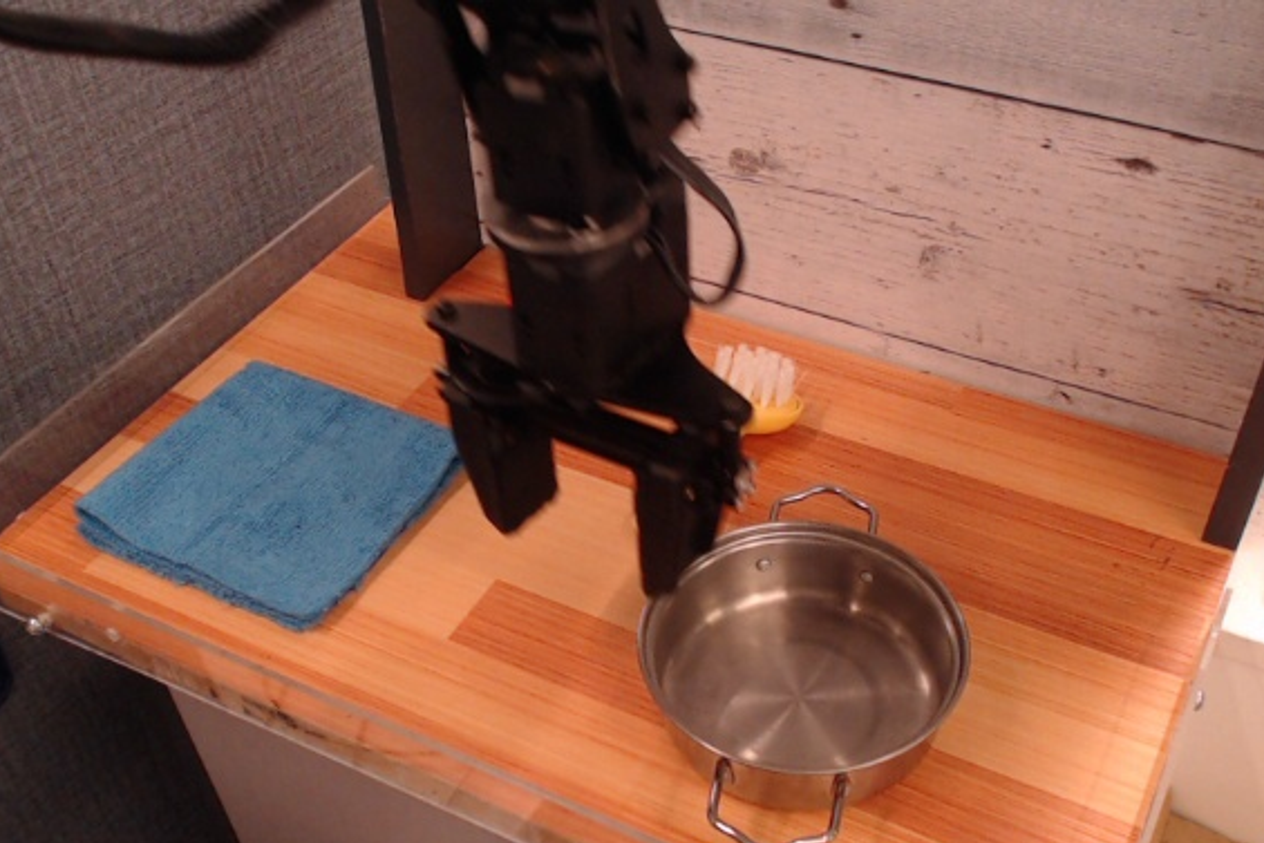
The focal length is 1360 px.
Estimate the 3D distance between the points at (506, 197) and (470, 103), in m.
0.023
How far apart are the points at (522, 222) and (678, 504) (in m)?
0.081
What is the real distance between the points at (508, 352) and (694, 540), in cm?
7.4
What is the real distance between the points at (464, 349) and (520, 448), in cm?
3.3
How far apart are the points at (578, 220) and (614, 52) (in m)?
0.043
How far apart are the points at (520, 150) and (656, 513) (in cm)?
9.9
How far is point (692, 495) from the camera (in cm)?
35.5
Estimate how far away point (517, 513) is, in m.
0.410
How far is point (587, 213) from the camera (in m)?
0.317
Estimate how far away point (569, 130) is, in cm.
30.5
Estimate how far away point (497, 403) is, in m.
0.382
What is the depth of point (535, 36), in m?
0.321
